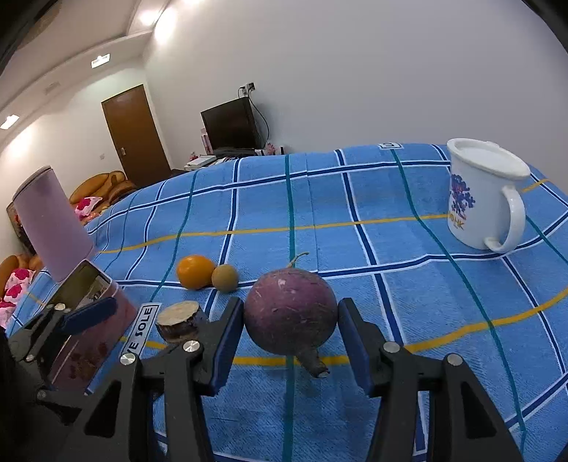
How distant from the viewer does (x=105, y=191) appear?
2.727m

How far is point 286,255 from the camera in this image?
8.98 inches

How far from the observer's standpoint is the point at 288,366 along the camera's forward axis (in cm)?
13.3

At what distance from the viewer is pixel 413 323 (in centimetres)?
13.2

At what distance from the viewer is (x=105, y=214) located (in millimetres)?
398

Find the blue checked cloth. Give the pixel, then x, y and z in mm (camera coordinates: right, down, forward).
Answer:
(416,271), at (114, 34, 169)

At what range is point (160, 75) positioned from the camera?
2.469 metres

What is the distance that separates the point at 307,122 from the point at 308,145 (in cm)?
17.7

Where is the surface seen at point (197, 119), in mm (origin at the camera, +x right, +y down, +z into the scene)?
(-1049, -1365, 2367)

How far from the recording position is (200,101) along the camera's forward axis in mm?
2127

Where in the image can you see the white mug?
(483, 197)

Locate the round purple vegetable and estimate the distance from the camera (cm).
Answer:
(291, 315), 9.8 cm

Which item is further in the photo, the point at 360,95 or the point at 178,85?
the point at 178,85

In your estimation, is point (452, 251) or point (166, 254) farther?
point (166, 254)

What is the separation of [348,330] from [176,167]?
4.386 metres

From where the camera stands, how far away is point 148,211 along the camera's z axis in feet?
1.114

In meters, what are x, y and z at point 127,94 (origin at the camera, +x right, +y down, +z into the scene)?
(-2.896, -2.572, 2.837)

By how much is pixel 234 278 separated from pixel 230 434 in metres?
0.134

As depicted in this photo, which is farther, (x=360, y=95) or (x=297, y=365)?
(x=360, y=95)

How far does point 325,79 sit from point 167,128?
3185mm
